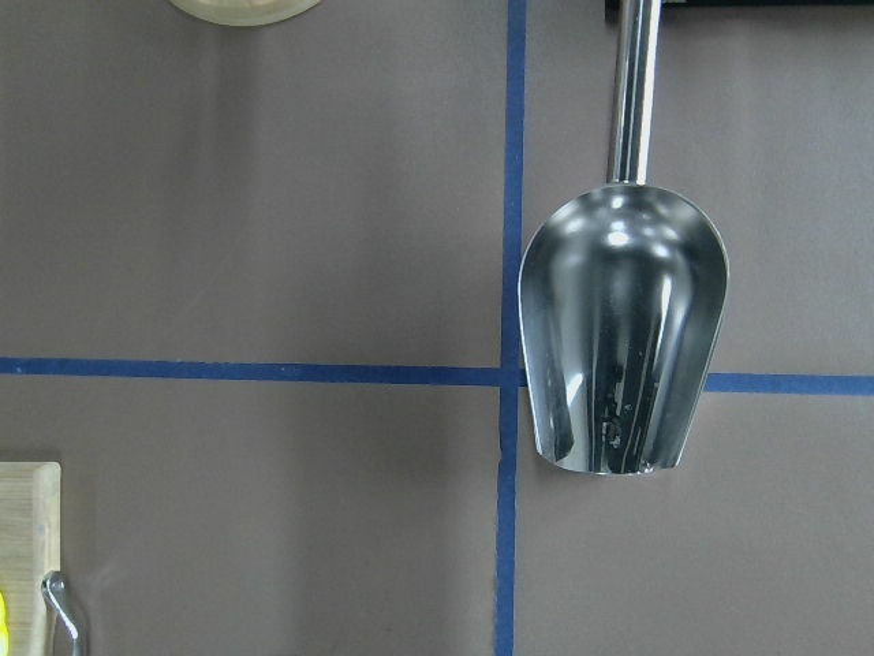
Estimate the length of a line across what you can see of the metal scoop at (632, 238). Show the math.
Actual size ~ 8.6 cm
Edges: (545, 222), (727, 256)
Size in the image = sqrt((727 - 545)**2 + (256 - 222)**2) = 185 px
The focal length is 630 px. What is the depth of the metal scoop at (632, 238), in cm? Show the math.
Depth = focal length * actual size / size in the image = 630 * 8.6 / 185 = 29.3 cm
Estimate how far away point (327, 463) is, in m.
0.354
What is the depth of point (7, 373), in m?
0.375
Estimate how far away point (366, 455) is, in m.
0.352
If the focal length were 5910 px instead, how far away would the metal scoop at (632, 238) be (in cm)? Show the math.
Depth = focal length * actual size / size in the image = 5910 * 8.6 / 185 = 274.7 cm
